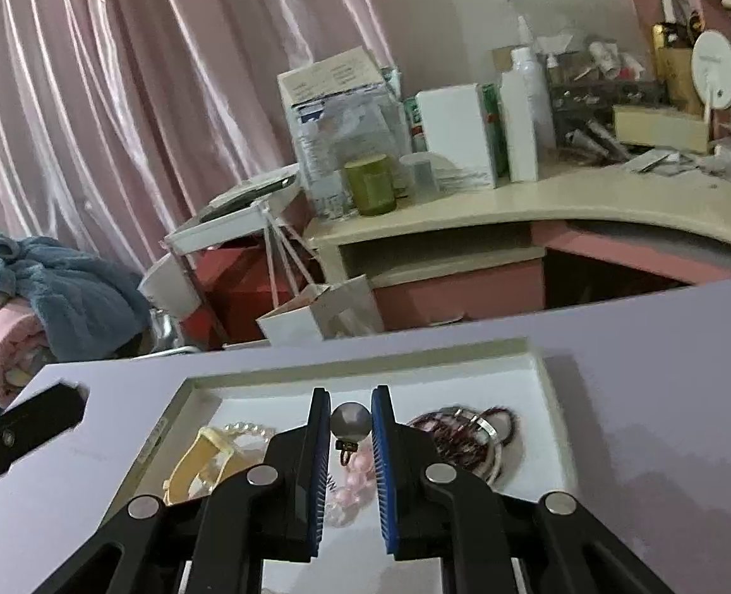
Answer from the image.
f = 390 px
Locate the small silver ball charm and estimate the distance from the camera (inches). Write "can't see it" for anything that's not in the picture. (350, 421), 4.7 inches
